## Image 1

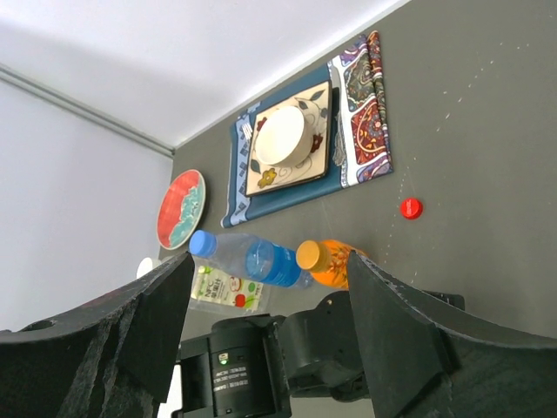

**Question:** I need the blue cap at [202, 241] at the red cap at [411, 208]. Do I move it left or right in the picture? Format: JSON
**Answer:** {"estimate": "right"}

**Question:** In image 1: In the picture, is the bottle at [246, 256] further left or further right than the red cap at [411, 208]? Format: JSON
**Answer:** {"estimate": "left"}

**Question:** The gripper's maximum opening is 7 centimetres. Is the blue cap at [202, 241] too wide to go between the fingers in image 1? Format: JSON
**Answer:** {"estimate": false}

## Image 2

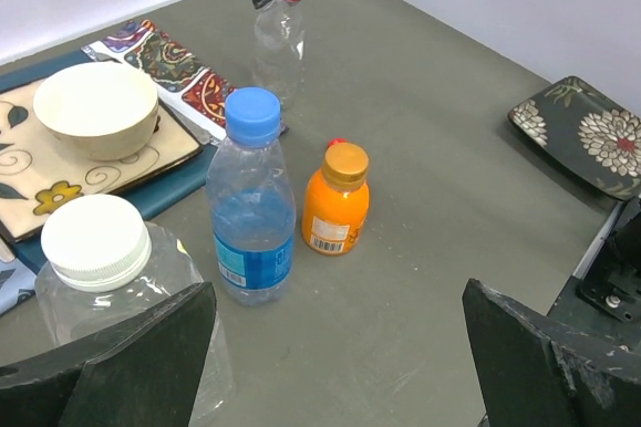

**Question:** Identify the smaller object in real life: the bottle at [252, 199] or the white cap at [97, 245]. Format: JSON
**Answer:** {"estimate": "white cap"}

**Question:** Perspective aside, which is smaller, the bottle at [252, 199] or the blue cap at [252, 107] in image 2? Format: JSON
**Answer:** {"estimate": "blue cap"}

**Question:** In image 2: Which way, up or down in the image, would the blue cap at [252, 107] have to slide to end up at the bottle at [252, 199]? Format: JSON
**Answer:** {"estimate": "down"}

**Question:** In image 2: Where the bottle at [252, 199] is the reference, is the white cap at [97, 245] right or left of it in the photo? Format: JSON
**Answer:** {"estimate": "left"}

